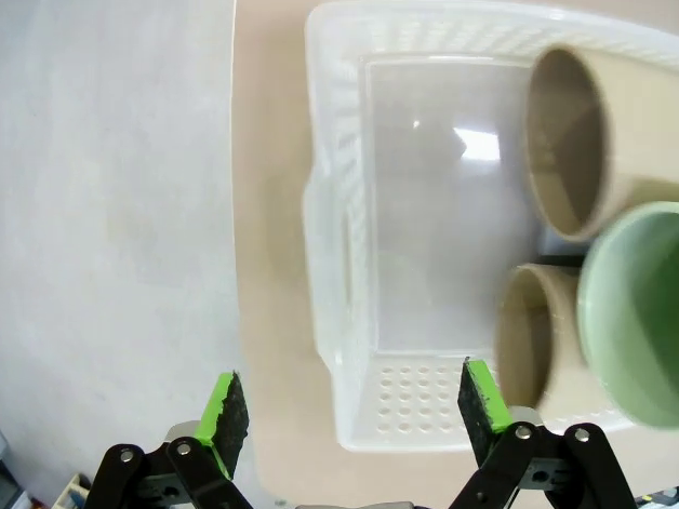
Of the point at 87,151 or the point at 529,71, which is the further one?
the point at 87,151

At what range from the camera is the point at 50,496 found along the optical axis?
2.499 m

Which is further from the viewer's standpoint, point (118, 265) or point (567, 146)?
point (118, 265)

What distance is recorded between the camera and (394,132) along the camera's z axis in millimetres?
202

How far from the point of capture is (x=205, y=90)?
0.893 meters

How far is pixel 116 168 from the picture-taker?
105.6 cm

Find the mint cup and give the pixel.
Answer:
(642,319)

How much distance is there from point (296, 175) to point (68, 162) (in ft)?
4.146

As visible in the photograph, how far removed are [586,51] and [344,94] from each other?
12.1 cm

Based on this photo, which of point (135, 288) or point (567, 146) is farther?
point (135, 288)

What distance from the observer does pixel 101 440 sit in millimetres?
1717

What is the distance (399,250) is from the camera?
22.8 centimetres

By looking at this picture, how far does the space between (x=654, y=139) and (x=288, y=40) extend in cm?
17.9

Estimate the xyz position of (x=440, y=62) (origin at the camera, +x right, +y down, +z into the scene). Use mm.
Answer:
(53, -100, 183)

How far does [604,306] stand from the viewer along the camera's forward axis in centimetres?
13.8

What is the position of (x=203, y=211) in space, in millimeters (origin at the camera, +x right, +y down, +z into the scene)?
(-377, -121, 1041)

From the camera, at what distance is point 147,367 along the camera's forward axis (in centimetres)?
137.1

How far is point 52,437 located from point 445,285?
2.862 metres
